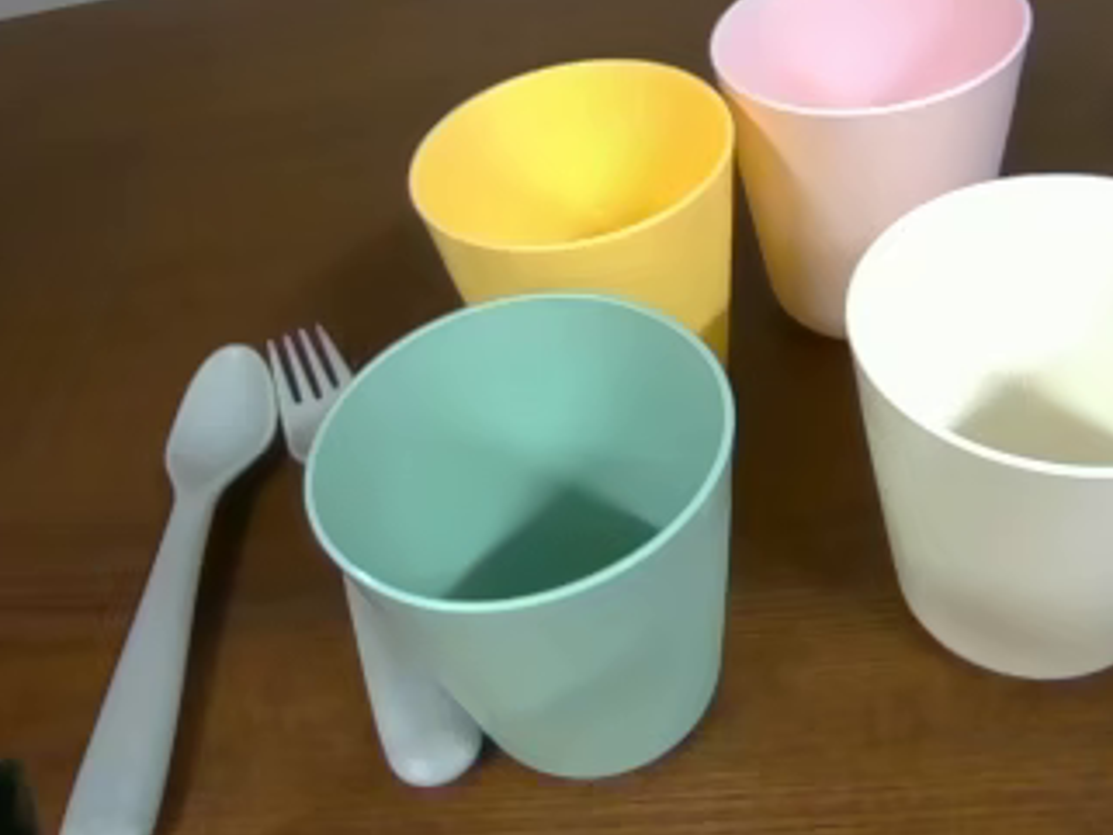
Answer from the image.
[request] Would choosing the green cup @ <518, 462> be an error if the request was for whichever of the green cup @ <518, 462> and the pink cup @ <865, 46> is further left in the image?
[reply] no
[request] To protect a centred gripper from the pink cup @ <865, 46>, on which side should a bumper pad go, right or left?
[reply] right
